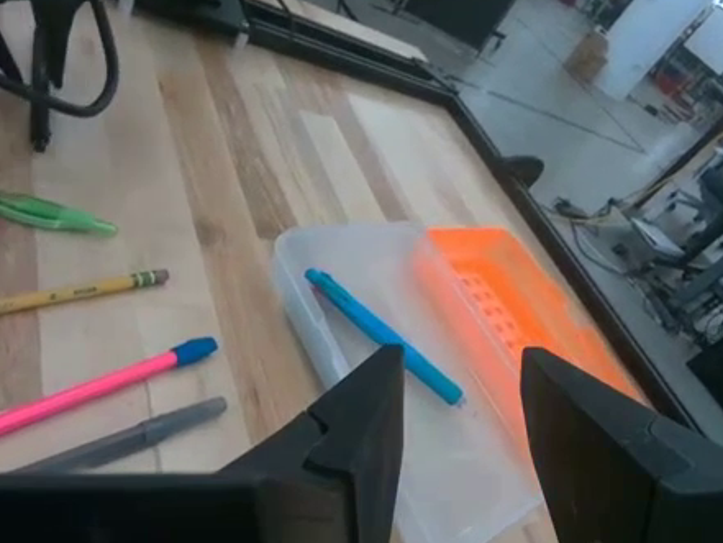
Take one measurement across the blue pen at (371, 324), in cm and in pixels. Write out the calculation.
Physical size ≈ 13.3 cm
Opposite edges: (307, 270), (460, 400)
Apparent size = √((460 − 307)² + (400 − 270)²) = 201 px
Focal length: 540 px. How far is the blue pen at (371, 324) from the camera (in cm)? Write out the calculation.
Distance from the camera = focal length × physical size ÷ apparent size = 540 × 13.3 ÷ 201 = 35.7 cm
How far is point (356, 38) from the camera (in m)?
0.699
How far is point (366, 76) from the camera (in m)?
0.660
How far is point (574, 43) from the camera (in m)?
4.978
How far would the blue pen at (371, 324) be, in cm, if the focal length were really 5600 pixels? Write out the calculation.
Distance from the camera = focal length × physical size ÷ apparent size = 5600 × 13.3 ÷ 201 = 370.5 cm
